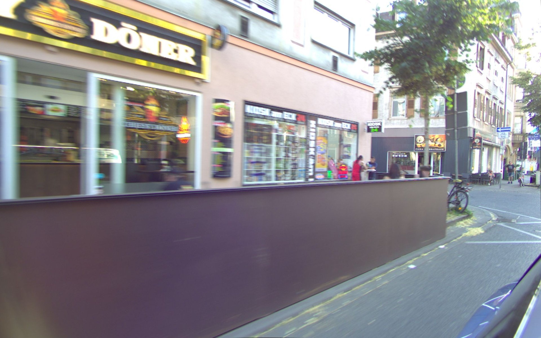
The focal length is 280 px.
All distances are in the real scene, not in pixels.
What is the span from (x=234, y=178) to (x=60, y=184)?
4406 mm

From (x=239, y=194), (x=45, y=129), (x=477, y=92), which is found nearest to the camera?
(x=239, y=194)

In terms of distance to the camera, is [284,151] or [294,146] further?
[294,146]

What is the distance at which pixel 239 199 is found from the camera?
7.75m

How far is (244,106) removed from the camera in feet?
25.3

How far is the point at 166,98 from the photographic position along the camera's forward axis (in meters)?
9.62

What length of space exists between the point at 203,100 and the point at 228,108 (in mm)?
649

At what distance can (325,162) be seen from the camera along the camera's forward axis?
10.2 meters

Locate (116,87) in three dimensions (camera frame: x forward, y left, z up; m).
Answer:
(5.82, 3.13, 1.57)

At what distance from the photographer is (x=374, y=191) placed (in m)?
3.95

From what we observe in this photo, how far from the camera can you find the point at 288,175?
8985 mm

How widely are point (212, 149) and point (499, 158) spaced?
107 ft

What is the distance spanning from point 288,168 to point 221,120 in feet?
9.47

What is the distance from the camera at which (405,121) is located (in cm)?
2326

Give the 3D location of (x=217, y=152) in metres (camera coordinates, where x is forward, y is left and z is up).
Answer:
(7.17, 1.27, 0.33)

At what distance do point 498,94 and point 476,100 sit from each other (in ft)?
21.5

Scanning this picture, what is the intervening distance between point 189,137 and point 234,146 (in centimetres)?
118

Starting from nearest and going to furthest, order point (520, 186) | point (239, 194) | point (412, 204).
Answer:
1. point (412, 204)
2. point (239, 194)
3. point (520, 186)

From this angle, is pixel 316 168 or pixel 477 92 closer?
pixel 316 168

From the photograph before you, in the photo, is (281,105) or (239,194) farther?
(281,105)

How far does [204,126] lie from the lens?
701 cm

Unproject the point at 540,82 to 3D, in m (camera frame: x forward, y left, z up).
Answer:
(21.61, -21.10, 6.15)

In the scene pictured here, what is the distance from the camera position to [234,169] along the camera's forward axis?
7600 mm
